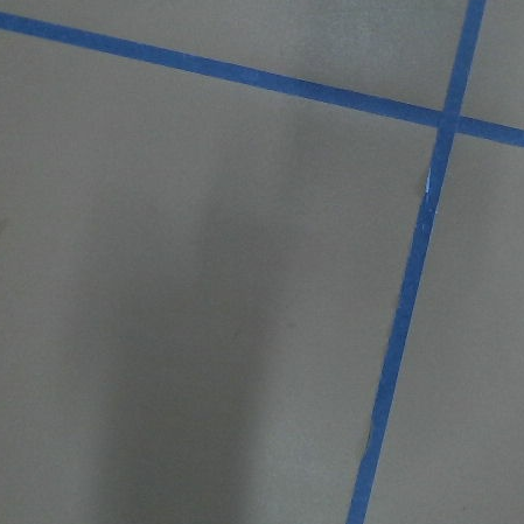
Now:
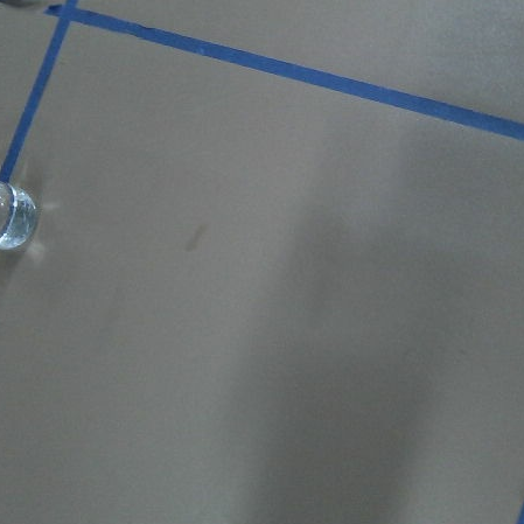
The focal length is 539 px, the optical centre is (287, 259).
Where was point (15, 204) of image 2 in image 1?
out of view
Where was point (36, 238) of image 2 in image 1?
out of view
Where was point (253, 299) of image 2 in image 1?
[71, 296]
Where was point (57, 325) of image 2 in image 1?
out of view
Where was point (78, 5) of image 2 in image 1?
out of view
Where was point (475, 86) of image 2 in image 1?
[282, 48]
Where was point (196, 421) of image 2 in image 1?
[24, 434]
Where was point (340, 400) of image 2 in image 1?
[174, 391]
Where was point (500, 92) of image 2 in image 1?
[307, 54]
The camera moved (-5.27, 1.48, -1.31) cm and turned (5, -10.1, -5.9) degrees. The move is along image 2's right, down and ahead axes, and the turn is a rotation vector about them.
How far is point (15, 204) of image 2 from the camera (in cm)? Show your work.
In image 1: out of view, so can't triangulate
Depth by eye: about 37.0 cm
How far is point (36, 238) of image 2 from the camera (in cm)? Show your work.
In image 1: out of view, so can't triangulate
Depth by eye: about 38.7 cm
